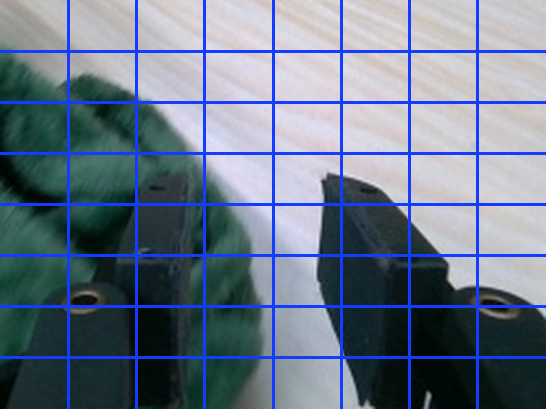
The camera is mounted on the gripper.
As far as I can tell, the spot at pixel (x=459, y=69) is 25 centimetres from the camera.
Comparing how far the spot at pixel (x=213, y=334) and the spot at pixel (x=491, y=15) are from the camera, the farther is the spot at pixel (x=491, y=15).
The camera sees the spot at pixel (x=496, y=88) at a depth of 25 centimetres.
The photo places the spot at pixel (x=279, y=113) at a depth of 24 centimetres.
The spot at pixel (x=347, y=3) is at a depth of 27 centimetres.
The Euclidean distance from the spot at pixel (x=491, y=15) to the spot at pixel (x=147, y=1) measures 17 centimetres.
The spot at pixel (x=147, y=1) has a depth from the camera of 27 centimetres.
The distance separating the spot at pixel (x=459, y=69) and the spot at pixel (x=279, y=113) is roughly 9 centimetres.
